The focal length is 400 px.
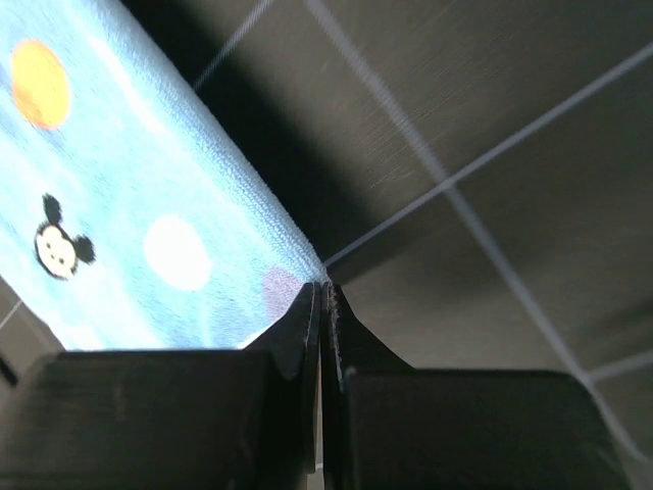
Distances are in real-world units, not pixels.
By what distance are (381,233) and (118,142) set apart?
141mm

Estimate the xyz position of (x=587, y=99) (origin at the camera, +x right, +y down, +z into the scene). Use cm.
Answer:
(9.1, -5.1, 13.9)

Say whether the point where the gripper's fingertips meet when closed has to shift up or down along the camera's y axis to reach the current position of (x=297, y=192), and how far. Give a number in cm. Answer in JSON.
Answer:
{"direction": "up", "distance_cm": 4.3}

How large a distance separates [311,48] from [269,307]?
0.113 m

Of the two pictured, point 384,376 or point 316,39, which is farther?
point 316,39

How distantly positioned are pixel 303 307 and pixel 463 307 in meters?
0.097

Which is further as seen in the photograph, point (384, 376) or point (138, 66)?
point (138, 66)

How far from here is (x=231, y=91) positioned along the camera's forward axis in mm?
189

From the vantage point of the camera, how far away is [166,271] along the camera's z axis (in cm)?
22.0

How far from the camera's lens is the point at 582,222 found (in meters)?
0.152

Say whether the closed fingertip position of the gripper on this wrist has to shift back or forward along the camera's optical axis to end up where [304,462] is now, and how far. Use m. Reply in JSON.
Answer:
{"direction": "back", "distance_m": 0.071}

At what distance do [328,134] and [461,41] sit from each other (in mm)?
64

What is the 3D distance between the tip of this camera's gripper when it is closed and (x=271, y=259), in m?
0.027

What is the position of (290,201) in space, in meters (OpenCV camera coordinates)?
(-0.018, -0.021, 0.196)

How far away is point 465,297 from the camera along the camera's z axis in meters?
0.179

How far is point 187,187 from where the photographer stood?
0.185 meters

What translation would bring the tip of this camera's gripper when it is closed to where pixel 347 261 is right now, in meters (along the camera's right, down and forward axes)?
(0.012, -0.010, 0.046)

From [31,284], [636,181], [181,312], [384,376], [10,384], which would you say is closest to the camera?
[384,376]

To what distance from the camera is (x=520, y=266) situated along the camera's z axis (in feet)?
0.545

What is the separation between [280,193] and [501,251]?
0.105 metres

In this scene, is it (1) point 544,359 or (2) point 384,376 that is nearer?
(2) point 384,376

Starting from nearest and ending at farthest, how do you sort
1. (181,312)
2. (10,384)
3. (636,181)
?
(636,181) → (181,312) → (10,384)

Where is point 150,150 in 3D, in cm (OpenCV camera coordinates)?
(-8.5, -4.5, 19.1)

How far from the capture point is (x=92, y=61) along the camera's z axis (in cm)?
18.9

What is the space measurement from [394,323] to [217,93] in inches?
5.53

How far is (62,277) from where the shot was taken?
0.267 meters

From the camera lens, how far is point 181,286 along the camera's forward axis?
217 mm
